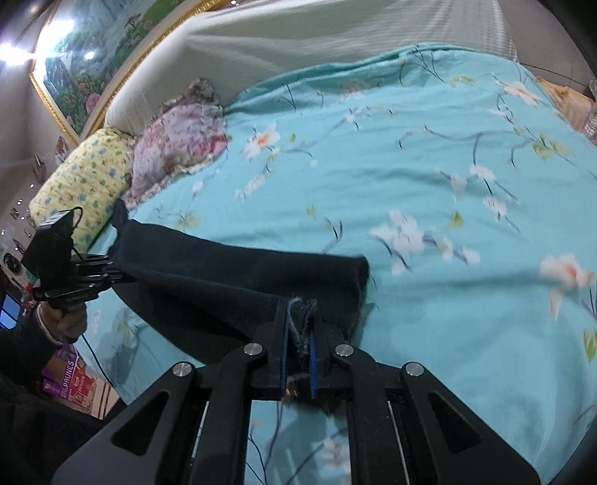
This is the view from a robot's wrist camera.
Estimate the extra distance from the camera to the point at (447, 105) compared with the point at (320, 368).
About 16.8 cm further away.
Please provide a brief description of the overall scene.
The photograph shows an indoor room in which a dark garment is being handled on a bed with floral bedding. A gripper is visible in the foreground, while a hand at the left holds another device against the far end of the garment. Patterned pillows and a framed picture appear in the background.
Relative to the camera, is the point at (361, 314) nearer than the pants located at (231, 276)? (Y/N)
Y
Report the depth value at the point located at (298, 317).
10.3 cm or so.
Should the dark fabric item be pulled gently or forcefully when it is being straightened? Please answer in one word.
Gently
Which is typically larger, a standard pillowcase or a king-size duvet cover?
A king-size duvet cover
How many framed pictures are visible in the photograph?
One framed picture
